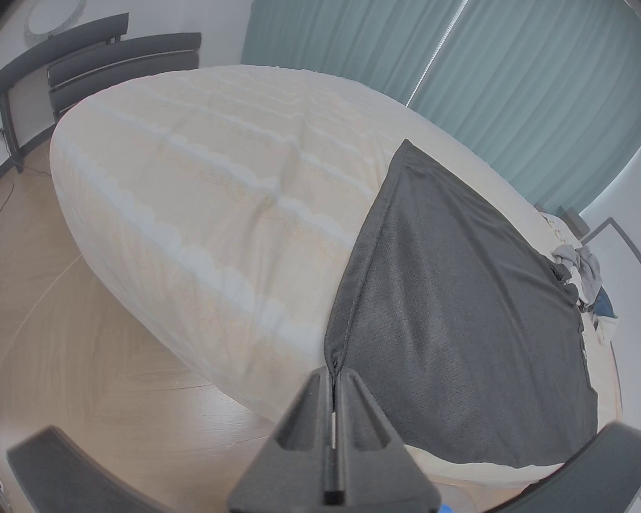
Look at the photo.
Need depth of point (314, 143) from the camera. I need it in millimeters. 220 mm.
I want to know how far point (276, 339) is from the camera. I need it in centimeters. 9.9 cm.
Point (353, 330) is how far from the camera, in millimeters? 105 mm.
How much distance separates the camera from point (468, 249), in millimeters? 191 mm.
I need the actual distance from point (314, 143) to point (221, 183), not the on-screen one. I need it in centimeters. 13.1 cm.
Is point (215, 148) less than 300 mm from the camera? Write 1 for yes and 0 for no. 1
